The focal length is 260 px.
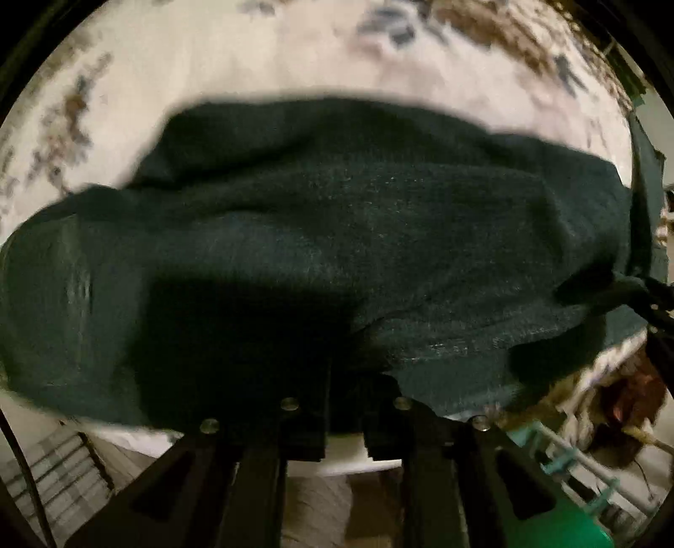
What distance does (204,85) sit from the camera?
0.426 feet

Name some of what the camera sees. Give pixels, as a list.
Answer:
- dark green pants [337,219]
